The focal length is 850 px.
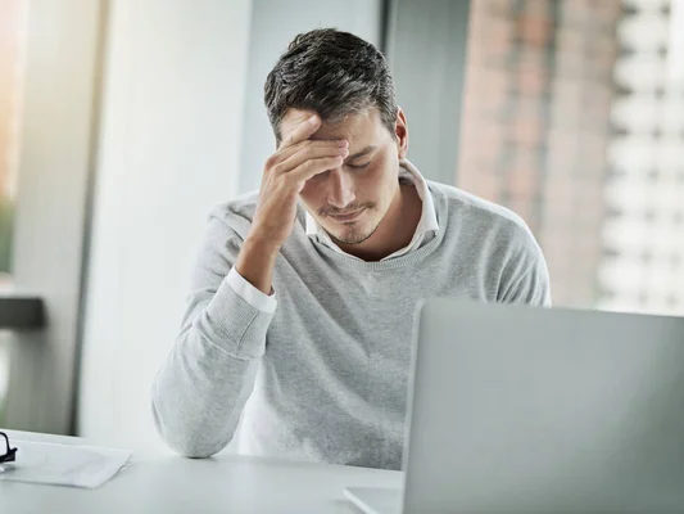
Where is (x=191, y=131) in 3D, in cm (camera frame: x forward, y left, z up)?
(238, 42, 35)

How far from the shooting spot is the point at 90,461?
1.17m

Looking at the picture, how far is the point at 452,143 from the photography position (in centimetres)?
257

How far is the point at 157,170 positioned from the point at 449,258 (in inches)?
44.6

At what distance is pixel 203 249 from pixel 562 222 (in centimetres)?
137

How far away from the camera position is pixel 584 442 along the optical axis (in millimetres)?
839

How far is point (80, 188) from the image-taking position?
247 centimetres

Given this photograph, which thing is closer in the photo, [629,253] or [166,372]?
[166,372]

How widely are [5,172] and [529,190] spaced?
5.03ft

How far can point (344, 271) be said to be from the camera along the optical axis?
5.07 feet

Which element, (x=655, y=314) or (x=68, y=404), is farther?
(x=68, y=404)

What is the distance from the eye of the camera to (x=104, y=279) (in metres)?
2.48

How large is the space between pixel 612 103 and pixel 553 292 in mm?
592

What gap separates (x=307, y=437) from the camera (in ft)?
4.88

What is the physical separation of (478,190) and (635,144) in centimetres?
48

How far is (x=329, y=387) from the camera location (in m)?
1.49

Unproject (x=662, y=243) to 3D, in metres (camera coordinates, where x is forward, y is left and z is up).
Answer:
(2.48, -0.95, 0.04)

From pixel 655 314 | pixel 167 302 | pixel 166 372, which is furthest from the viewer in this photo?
pixel 167 302

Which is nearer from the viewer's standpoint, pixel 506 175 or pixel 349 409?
pixel 349 409

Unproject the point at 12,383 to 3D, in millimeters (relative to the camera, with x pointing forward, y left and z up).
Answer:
(2467, 957, -367)

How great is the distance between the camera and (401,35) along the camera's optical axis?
256 centimetres

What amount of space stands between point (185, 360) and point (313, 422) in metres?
0.28

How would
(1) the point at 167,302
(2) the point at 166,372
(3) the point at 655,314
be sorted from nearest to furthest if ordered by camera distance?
(3) the point at 655,314
(2) the point at 166,372
(1) the point at 167,302
